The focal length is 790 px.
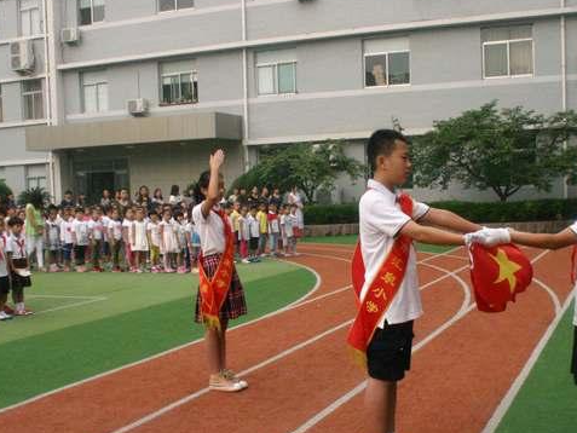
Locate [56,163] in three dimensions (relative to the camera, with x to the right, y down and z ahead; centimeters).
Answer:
(-888, -200, 3053)

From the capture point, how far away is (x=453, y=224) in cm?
481

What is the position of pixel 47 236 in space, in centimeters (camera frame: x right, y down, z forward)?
(-601, 51, 1989)

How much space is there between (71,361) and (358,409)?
12.1 feet

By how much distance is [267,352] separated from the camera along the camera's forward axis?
825 cm

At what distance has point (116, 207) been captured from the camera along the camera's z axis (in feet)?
64.8

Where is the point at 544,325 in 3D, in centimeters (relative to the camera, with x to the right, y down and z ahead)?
(295, 126, 890)

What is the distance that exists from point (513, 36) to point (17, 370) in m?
19.6

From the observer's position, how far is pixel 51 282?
55.2ft

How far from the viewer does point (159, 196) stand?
2254cm

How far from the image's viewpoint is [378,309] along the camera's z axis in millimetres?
4480

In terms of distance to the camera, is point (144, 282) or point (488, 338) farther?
point (144, 282)

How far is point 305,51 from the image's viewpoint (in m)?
26.4

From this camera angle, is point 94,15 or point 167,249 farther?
point 94,15

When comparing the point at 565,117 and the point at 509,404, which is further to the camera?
the point at 565,117

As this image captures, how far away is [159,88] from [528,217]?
14.1 m

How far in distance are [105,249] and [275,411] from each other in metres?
14.9

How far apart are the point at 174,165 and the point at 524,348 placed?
74.2 feet

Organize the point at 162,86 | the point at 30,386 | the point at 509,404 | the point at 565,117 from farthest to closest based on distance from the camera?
the point at 162,86, the point at 565,117, the point at 30,386, the point at 509,404

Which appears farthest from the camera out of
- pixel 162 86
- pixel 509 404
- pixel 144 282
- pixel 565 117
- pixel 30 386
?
pixel 162 86

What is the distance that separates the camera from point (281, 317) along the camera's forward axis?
10.4 m

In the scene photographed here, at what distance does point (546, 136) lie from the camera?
73.4 feet

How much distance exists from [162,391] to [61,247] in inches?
535
